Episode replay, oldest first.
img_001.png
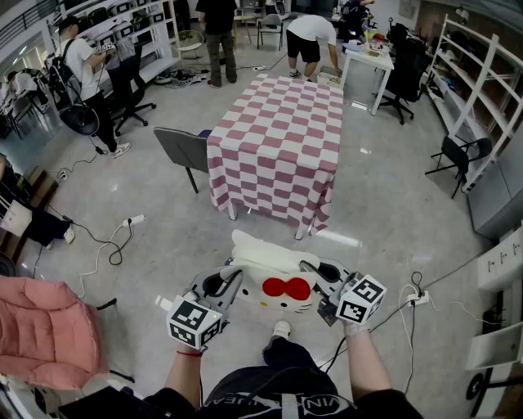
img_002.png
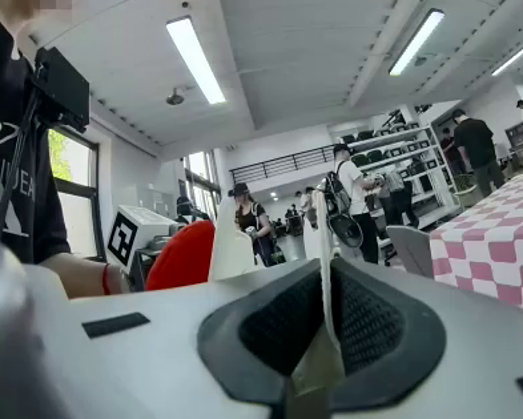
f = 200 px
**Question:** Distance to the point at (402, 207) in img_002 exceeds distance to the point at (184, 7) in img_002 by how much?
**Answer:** about 86 cm

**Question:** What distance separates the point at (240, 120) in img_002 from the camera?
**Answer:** about 367 cm

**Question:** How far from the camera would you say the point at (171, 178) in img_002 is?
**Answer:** about 469 cm

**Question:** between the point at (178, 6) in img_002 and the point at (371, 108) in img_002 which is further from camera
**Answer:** the point at (371, 108) in img_002

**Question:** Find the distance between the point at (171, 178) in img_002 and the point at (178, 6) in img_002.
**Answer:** about 376 cm

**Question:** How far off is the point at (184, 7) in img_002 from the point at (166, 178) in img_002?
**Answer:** about 359 cm

